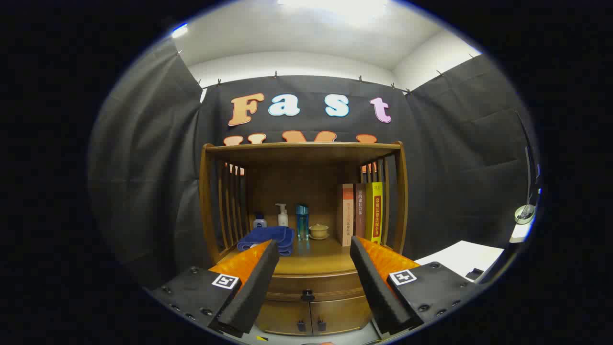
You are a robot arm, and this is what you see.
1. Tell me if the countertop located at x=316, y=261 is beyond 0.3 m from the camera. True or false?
True.
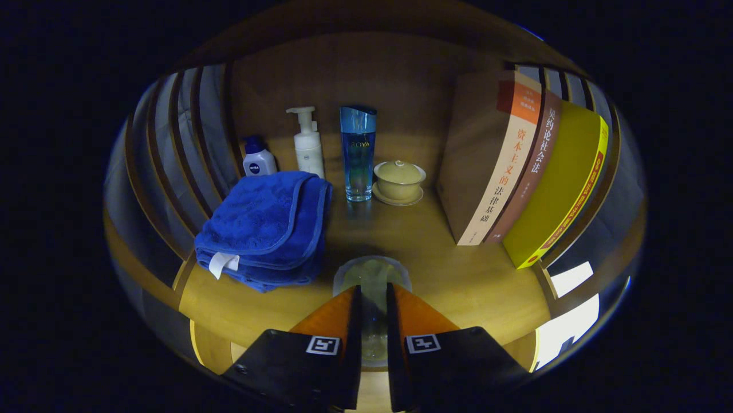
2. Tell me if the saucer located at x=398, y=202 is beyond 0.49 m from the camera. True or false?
False.
